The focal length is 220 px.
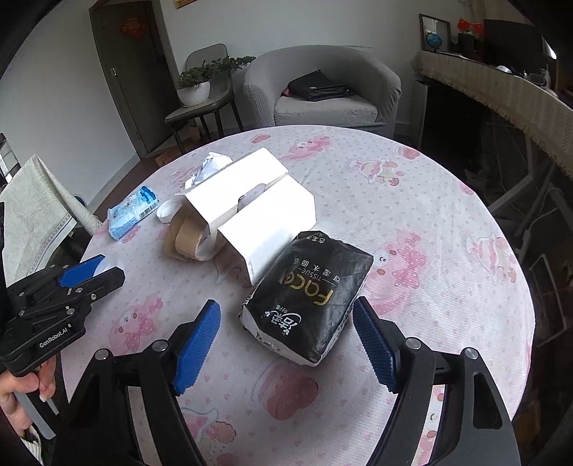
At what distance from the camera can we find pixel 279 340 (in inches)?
3.92

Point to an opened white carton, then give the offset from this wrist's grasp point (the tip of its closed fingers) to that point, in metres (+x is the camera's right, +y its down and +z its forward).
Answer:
[258,211], offset (-0.019, -0.056, 0.010)

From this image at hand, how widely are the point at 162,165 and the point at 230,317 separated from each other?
1.83m

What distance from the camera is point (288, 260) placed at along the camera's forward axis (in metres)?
0.13

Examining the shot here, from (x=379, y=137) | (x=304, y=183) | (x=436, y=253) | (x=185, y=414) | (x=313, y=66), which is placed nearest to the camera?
(x=185, y=414)

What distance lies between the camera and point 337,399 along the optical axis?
9.2 cm

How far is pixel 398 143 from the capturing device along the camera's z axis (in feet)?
0.82

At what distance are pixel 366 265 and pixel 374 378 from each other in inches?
2.58

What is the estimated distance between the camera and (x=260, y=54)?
1.06 metres

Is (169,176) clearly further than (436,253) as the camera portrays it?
Yes

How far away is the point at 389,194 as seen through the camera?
0.611ft

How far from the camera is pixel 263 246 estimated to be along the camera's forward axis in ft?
0.43

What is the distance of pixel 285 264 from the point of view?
125mm

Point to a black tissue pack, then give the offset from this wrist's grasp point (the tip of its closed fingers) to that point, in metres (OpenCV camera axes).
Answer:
(309, 292), offset (0.011, -0.010, -0.018)

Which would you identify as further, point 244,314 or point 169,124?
point 169,124

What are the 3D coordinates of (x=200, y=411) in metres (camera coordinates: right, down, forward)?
(-0.050, 0.100, 0.093)

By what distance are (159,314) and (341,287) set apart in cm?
13.1

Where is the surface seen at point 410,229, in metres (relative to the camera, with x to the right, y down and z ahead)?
(0.101, -0.010, 0.157)

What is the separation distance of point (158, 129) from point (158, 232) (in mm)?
2557
